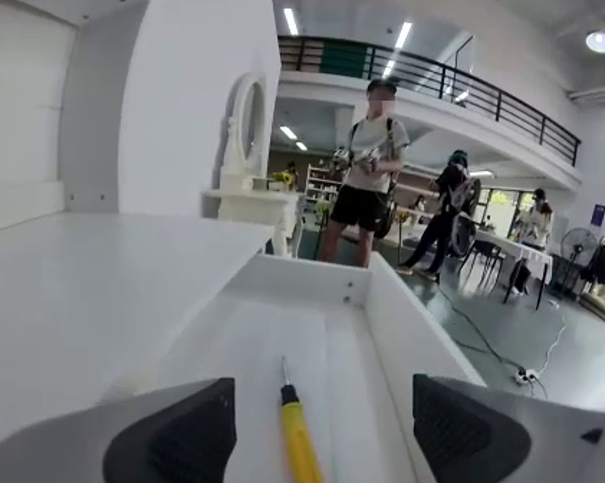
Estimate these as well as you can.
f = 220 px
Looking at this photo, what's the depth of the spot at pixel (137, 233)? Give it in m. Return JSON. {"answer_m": 0.311}
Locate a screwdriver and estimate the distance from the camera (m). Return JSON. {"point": [302, 463], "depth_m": 0.111}
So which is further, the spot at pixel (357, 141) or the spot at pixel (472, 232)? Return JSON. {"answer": "spot at pixel (472, 232)"}
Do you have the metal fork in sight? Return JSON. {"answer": false}
